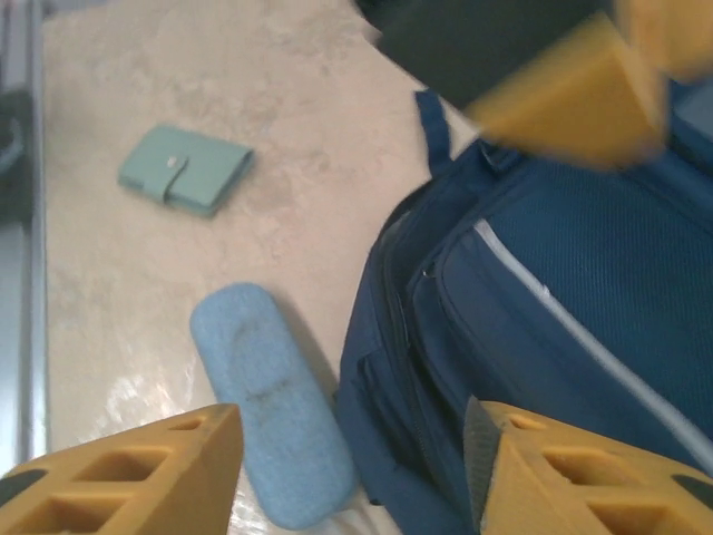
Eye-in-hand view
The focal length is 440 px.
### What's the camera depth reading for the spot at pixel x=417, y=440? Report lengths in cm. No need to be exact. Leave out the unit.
22

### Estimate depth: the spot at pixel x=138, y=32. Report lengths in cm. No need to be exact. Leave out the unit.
54

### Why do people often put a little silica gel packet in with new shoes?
It absorbs moisture, which helps keep the shoes dry and free of mould.

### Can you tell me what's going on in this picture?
Yellow-orange gripper parts frame a pale surface holding a navy blue bag, a long rounded light blue case and a small green wallet-like item.

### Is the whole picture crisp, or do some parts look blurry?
Some parts are blurry

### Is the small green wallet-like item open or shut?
Shut

